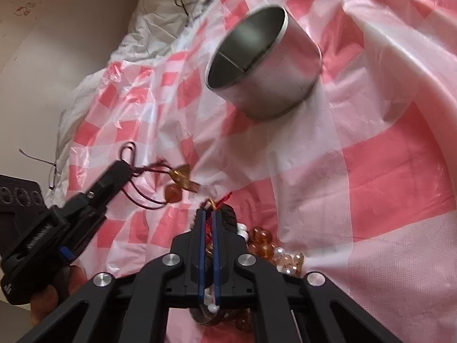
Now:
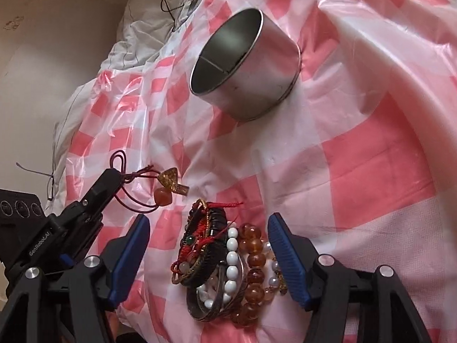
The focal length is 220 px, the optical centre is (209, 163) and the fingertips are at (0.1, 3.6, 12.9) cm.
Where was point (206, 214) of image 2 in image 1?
[215, 214]
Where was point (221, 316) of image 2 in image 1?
[225, 321]
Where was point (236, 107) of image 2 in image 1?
[253, 105]
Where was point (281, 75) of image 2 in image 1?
[302, 76]
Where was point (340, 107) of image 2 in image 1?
[362, 113]
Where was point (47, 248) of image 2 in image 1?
[47, 241]
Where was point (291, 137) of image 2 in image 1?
[310, 140]
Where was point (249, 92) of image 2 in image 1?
[268, 90]
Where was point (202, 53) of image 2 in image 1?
[220, 48]
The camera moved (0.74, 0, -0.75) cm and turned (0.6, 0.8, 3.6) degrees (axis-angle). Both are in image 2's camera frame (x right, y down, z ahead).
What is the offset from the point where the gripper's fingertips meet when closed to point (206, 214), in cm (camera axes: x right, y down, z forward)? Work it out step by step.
Match in image 1: (215, 214)
Lens distortion: too large to triangulate
Depth ≈ 15.5 cm
Right of the camera = (x − centre x) × depth ÷ focal length = (206 − 209) × 15.5 ÷ 220 = -0.2 cm
Down from the camera = (y − centre y) × depth ÷ focal length = (214 − 163) × 15.5 ÷ 220 = 3.6 cm
From the fingertips = (right, down, depth) − fingertips = (-0.2, 3.6, 15.5) − (0.1, 3.6, 12.9) = (-0.3, 0.0, 2.6) cm
Between the fingers? no
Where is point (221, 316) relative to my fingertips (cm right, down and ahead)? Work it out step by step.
Match in image 1: (225, 321)
Lens distortion: too large to triangulate
Depth ≈ 13.2 cm
Right of the camera ≈ 0.9 cm
Down from the camera ≈ 11.1 cm
From the fingertips = (right, down, depth) − fingertips = (0.9, 11.1, 13.2) − (0.1, 3.6, 12.9) = (0.8, 7.5, 0.3) cm
Between the fingers? no
